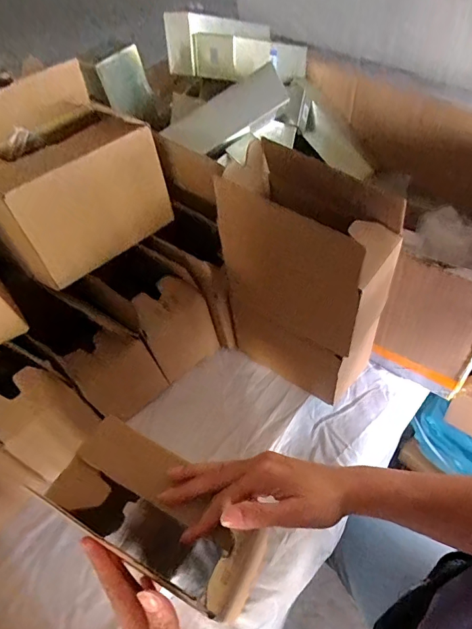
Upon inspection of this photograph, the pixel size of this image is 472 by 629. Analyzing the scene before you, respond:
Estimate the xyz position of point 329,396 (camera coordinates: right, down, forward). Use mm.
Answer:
(130, 114, 564)

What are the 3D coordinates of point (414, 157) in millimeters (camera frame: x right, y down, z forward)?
(314, -262, 767)

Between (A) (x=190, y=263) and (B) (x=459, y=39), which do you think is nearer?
(A) (x=190, y=263)

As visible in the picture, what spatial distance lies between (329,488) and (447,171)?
63.0 centimetres

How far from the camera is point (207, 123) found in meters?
0.76

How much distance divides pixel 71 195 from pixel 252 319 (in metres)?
0.23

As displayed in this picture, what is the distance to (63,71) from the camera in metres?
0.54

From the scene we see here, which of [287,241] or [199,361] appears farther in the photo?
[199,361]

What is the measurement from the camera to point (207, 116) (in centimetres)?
75.1

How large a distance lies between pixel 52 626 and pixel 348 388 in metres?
0.46

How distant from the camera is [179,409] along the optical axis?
63.6cm

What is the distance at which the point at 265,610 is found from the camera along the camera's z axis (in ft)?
1.41

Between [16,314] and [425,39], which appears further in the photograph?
[425,39]

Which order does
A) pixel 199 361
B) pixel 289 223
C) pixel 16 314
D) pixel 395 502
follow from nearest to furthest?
1. pixel 395 502
2. pixel 289 223
3. pixel 16 314
4. pixel 199 361

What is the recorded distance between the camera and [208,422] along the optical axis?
0.63m

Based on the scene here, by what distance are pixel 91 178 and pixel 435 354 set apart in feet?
1.47

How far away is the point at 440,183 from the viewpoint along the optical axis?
0.76 m

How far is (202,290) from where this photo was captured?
0.59 m

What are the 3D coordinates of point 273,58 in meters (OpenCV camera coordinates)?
(0.071, -0.390, 0.774)

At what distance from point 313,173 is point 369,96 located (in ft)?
1.18

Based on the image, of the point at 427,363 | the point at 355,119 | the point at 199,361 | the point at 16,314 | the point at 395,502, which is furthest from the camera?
the point at 355,119

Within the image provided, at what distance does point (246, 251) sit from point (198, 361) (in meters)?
0.22

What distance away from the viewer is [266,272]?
485 millimetres
